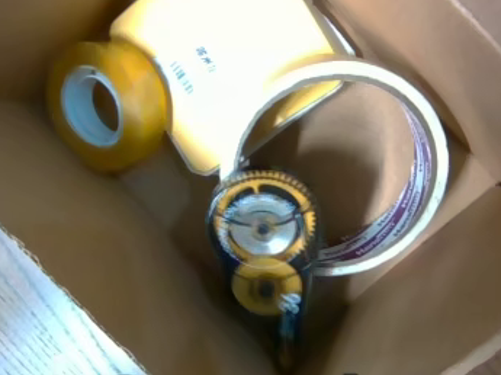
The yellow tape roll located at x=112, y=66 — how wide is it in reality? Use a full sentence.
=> The width across the yellow tape roll located at x=112, y=66 works out to 5.3 centimeters.
